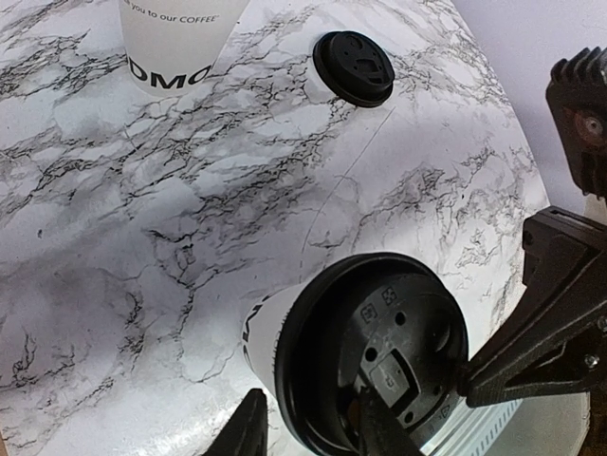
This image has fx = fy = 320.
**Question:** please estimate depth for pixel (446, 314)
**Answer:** 115 millimeters.

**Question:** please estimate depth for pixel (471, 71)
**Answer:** 413 millimeters.

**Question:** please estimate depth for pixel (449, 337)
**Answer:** 115 millimeters.

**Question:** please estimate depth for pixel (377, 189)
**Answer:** 271 millimeters.

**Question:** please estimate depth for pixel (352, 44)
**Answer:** 272 millimeters.

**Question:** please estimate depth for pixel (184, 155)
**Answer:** 201 millimeters.

